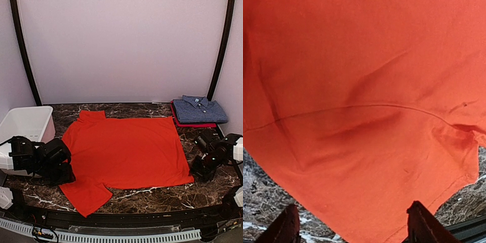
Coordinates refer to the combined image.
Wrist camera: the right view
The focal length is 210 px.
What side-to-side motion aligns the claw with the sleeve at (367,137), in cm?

1.1 centimetres to the right.

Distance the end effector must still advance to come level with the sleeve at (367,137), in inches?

Approx. 2.9 inches.

